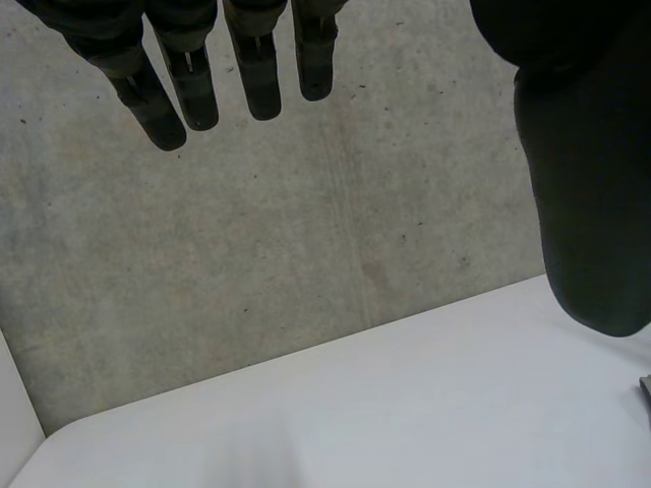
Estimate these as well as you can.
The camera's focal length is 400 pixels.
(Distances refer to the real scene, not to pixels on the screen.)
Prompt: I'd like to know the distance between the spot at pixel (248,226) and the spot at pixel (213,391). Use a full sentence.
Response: From the spot at pixel (248,226) to the spot at pixel (213,391) it is 27.5cm.

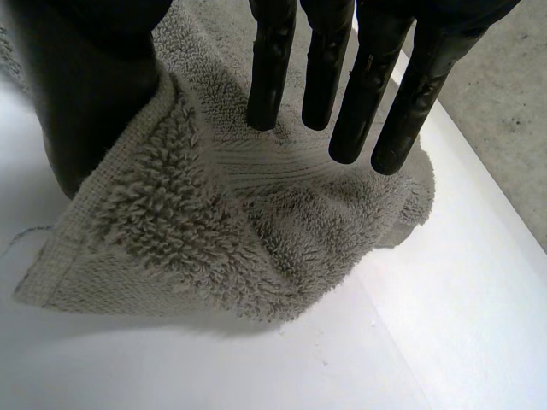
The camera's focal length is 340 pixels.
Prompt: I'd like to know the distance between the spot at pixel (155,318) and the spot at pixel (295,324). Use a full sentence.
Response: From the spot at pixel (155,318) to the spot at pixel (295,324) it is 5.7cm.

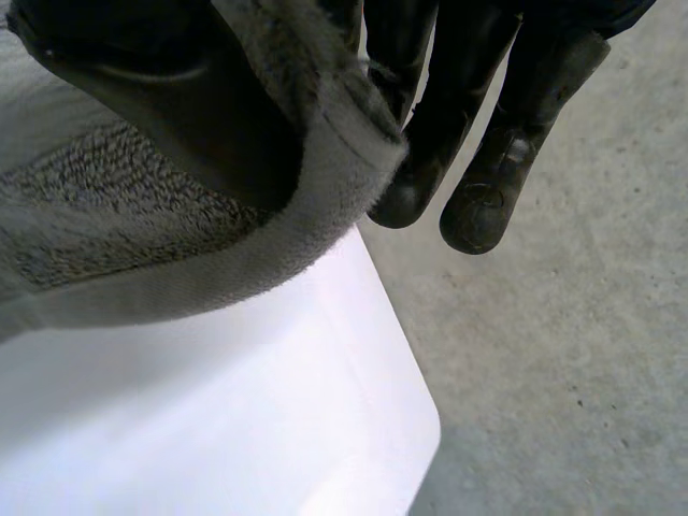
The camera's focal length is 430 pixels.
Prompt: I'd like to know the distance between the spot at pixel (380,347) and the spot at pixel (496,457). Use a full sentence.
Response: From the spot at pixel (380,347) to the spot at pixel (496,457) it is 27.0cm.

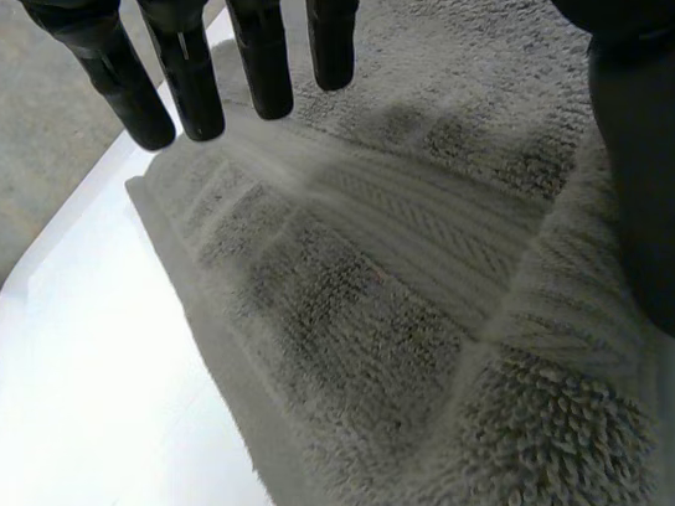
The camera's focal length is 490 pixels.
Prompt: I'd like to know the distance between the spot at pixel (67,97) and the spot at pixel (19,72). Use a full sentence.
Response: From the spot at pixel (67,97) to the spot at pixel (19,72) it is 5.3cm.

